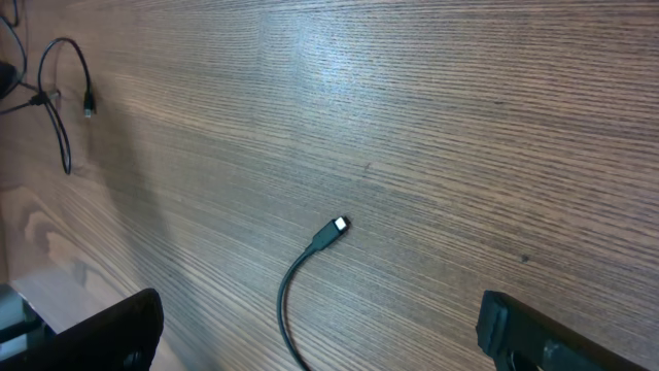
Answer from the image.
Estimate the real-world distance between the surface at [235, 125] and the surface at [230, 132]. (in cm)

0.8

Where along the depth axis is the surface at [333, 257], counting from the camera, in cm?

23.9

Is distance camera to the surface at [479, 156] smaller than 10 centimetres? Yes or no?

no

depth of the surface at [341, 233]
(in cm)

23.1

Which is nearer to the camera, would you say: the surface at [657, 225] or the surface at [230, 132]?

surface at [657, 225]

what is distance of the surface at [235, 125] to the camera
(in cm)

27.2

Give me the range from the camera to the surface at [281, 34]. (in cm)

23.6

